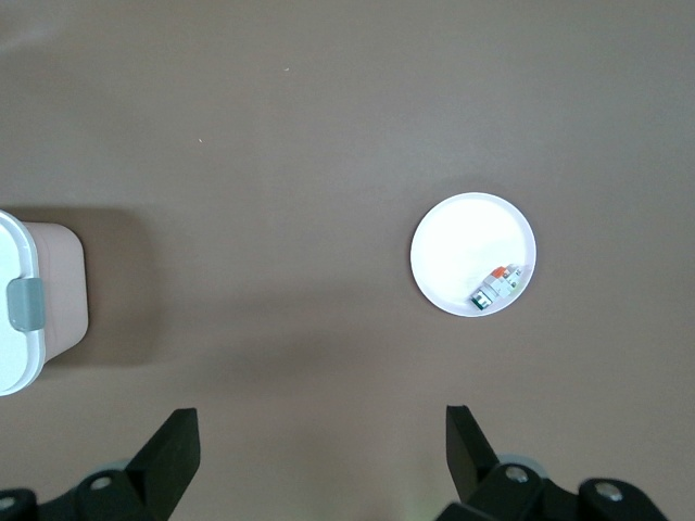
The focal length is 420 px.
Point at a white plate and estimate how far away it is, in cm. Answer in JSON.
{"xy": [474, 232], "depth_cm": 62.8}
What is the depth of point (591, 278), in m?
0.636
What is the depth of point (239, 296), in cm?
65.9
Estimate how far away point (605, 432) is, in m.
0.661
